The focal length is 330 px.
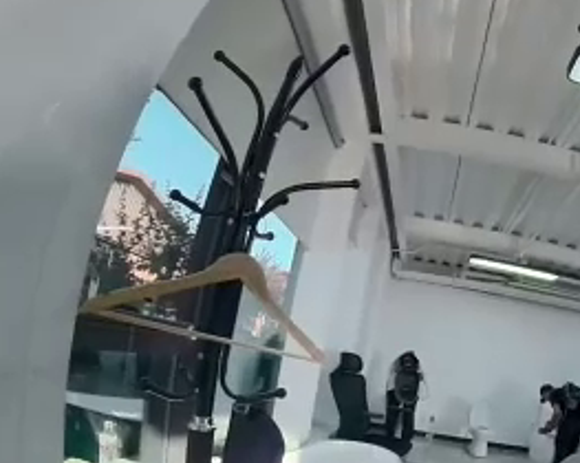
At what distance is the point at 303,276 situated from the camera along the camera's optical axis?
85.70 inches

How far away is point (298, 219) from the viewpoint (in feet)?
6.783

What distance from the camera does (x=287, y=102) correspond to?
2.384 feet

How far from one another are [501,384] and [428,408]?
3.597 feet

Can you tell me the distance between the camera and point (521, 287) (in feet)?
12.019

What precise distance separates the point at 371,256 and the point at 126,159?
2.500 meters

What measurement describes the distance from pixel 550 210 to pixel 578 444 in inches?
111.37

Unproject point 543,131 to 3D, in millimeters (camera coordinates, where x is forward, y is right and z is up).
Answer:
(1929, 1603, 821)

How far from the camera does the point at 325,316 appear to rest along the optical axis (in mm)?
2111

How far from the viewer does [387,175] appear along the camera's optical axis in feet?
9.773

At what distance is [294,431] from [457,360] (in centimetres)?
296.2

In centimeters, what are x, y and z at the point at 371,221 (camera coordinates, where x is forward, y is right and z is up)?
(322.7, 75.5, 11.5)

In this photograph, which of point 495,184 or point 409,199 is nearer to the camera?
point 495,184

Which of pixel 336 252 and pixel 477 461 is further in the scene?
pixel 477 461

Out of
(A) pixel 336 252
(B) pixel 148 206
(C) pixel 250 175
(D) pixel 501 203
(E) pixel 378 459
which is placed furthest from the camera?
(D) pixel 501 203

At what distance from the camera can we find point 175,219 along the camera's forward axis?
1.362 meters

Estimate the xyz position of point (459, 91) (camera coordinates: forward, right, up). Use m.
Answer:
(2.006, 0.980, 0.953)

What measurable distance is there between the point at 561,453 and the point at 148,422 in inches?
163.61

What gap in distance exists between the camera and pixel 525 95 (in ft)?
5.829

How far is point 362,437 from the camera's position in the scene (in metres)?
2.291

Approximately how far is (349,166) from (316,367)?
1.387m

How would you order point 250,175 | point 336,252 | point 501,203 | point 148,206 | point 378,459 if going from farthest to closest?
point 501,203
point 336,252
point 378,459
point 148,206
point 250,175

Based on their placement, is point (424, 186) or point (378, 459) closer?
point (378, 459)
